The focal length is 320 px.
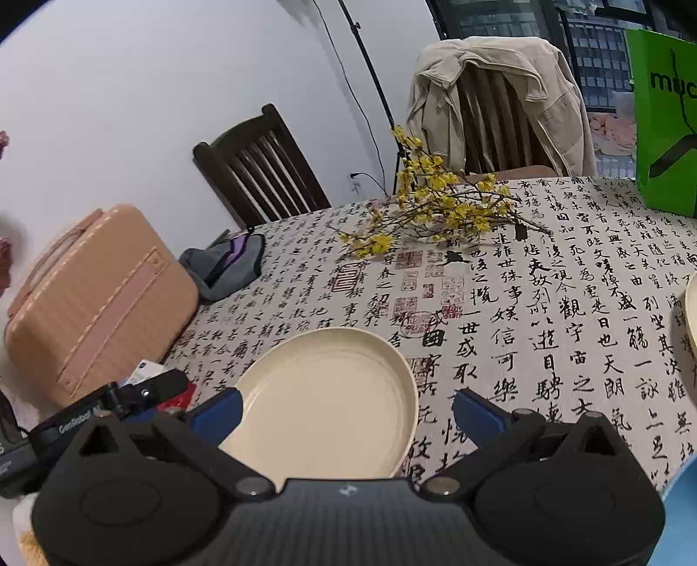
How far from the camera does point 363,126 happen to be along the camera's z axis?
1603 mm

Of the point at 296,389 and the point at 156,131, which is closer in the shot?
the point at 296,389

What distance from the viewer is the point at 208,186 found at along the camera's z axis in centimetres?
76.5

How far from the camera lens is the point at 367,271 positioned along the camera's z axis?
1.450ft

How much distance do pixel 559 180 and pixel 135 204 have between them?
84.8 cm

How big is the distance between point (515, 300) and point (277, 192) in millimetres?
868

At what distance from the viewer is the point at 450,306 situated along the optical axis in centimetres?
34.4

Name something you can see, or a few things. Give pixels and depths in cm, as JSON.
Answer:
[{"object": "calligraphy tablecloth", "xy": [545, 314], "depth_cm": 28.8}]

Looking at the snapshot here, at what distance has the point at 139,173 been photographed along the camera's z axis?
1.894 ft

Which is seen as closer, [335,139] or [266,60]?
[266,60]

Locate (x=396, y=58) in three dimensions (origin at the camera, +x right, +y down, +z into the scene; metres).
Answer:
(0.233, -1.272, 1.229)

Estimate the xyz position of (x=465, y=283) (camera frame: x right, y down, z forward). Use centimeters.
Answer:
(13.4, -3.6, 36.0)

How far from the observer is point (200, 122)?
719mm

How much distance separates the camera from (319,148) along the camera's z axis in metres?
1.297

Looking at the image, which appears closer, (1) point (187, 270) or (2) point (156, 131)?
(1) point (187, 270)

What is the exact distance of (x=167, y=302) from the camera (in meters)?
0.474

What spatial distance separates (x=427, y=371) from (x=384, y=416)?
6.0cm

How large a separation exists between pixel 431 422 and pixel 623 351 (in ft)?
0.653
